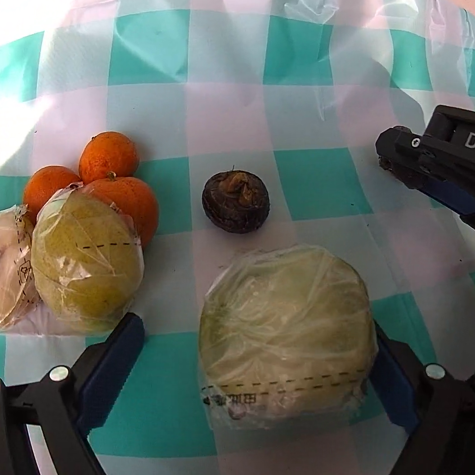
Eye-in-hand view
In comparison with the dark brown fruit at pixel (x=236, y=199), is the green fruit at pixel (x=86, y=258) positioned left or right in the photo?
Left.

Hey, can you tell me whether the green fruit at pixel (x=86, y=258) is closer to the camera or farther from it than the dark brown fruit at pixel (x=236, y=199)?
Closer.

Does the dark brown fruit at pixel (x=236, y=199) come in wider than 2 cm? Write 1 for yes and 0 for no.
1

